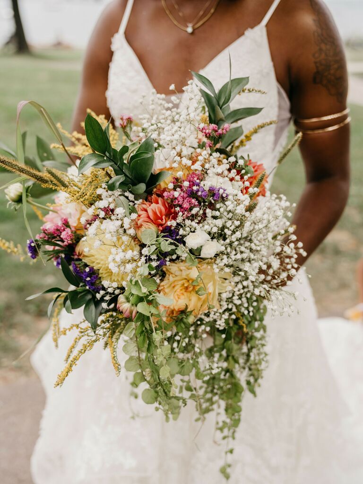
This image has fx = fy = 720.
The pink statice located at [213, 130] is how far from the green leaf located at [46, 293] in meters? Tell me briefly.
Straight line: 0.34 meters.
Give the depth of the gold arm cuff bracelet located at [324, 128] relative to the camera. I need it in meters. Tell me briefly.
Estimated at 1.34 meters.
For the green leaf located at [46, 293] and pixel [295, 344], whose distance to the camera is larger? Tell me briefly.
It's pixel [295, 344].
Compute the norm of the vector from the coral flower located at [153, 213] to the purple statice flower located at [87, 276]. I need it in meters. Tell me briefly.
It's about 0.14 meters.
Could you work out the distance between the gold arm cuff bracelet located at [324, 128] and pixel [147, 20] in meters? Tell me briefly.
I get 0.42 meters.
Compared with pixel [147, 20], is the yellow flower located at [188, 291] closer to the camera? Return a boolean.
True
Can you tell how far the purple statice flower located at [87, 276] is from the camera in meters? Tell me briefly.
Estimated at 1.06 meters.
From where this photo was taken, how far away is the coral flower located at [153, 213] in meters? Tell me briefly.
1.01 meters, roughly.
